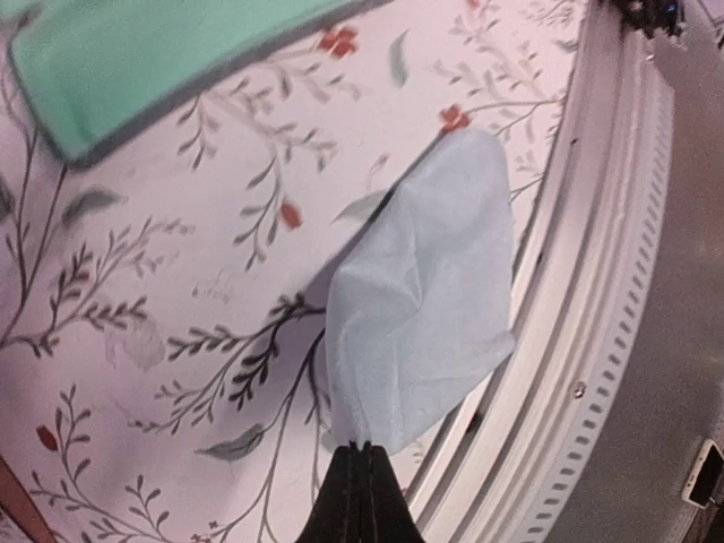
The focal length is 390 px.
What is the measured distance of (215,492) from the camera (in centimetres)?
12.9

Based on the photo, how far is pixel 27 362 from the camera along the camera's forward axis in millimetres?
104

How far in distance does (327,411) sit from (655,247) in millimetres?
250

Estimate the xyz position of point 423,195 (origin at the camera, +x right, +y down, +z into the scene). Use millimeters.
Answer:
(27, -29, 155)

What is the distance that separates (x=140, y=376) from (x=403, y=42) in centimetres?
17.5

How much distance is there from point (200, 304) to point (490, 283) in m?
0.122

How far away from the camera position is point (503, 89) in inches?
6.81

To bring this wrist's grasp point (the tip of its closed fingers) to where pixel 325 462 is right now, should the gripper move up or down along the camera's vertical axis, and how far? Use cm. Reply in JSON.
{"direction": "down", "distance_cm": 2.9}

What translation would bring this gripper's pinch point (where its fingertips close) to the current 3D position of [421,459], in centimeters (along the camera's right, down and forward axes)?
(2.8, 3.7, 6.6)

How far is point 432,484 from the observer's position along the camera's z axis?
0.531ft

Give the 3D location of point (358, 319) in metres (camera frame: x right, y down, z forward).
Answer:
(0.000, 0.020, 0.146)

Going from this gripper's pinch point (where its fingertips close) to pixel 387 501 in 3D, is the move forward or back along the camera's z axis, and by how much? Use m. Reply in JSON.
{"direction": "back", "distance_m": 0.027}

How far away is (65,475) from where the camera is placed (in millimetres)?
107

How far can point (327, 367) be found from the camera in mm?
143

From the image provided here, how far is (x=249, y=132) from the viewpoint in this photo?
132 mm

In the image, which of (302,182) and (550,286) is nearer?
(302,182)

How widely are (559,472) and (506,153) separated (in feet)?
0.620

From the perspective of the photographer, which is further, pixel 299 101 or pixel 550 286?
pixel 550 286

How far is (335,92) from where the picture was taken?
0.143 m

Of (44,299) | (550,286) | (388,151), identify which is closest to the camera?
(44,299)

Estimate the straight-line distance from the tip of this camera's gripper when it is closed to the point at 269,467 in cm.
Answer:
6.3

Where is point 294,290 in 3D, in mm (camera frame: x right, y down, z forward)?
(-23, 9, 139)

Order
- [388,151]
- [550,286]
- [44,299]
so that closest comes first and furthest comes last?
[44,299]
[388,151]
[550,286]

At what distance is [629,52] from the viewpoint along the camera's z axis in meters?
0.219

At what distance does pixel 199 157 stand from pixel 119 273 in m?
0.050
